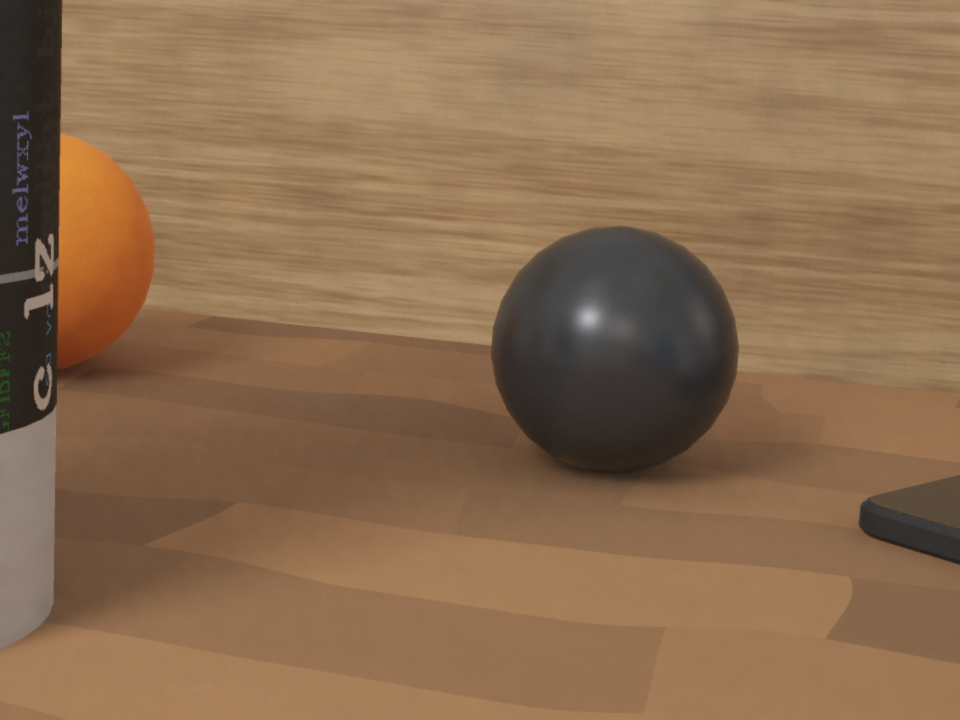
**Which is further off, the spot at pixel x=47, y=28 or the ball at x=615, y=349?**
the ball at x=615, y=349

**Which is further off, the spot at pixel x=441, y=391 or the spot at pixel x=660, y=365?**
the spot at pixel x=441, y=391

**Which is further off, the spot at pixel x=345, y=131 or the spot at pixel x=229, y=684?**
the spot at pixel x=345, y=131

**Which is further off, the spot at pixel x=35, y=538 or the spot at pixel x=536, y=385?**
the spot at pixel x=536, y=385

